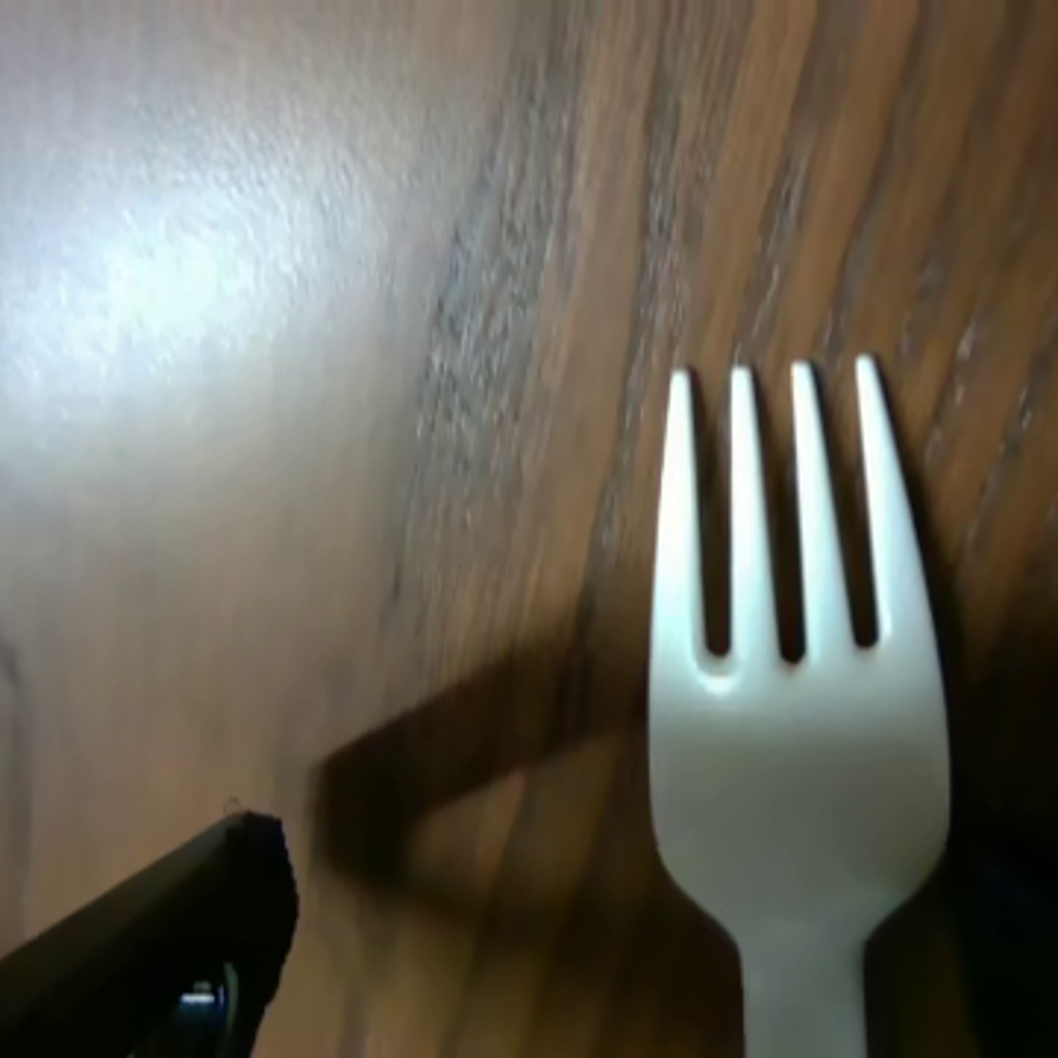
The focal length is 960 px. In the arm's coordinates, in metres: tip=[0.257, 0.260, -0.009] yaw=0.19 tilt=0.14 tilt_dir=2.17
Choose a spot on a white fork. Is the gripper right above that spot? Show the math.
White fork: at (803, 706)
Where the gripper would land: (602, 848)
Offset right in the picture ≈ 0.018 m
Offset up in the picture ≈ 0.020 m
Picture right, in the arm's axes = (cos(yaw), sin(yaw)) = (cos(0.19), sin(0.19)) = (0.982, 0.189)
Picture up, in the arm's axes = (-sin(yaw), cos(yaw)) = (-0.189, 0.982)
Move = offset right × picture right + offset up × picture up = 0.018 × (0.982, 0.189) + 0.020 × (-0.189, 0.982) = (0.014, 0.023) m
Target = tip + move = (0.257, 0.260) + (0.014, 0.023) = (0.271, 0.283) m
Distance to move = √(0.014² + 0.023²) = 0.027 m
Lined up (within 0.02 m)? 0.027 ≥ 0.02, so no
